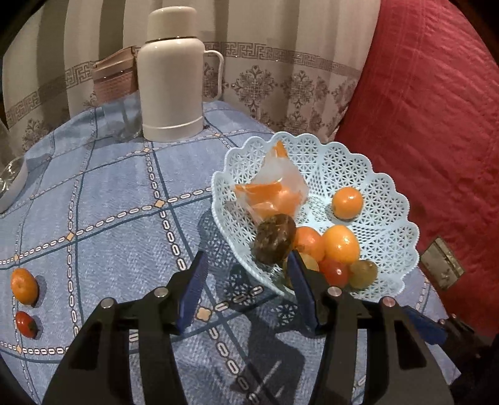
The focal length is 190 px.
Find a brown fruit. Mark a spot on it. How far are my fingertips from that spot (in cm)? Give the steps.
Where the fingertips would meet: pixel (247, 255), depth: about 13.1 cm
Brown fruit: pixel (273, 239), depth: about 13.3 cm
Forward = object depth - fingertip depth = 13.3 - 13.1 = 0.2 cm
Right of the fingertips: about 1.9 cm
Down from the fingertips: about -1.1 cm
Straight-line distance = sqrt(forward^2 + right^2 + down^2) = sqrt(0.2^2 + 1.9^2 + (-1.1)^2) = 2.2 cm
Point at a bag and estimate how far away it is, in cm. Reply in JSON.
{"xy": [274, 187], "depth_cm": 16.0}
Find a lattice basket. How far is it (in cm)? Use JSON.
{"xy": [387, 193], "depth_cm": 19.3}
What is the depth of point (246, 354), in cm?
11.1
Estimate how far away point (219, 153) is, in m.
0.284
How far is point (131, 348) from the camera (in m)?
0.097
